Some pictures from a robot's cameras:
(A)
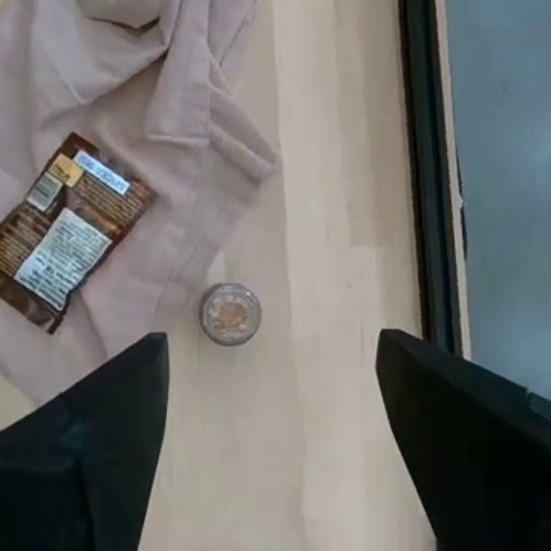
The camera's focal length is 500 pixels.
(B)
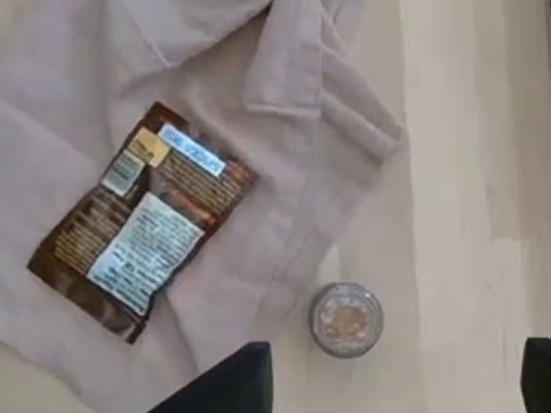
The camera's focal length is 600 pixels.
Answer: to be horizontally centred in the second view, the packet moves right.
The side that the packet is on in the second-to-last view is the left.
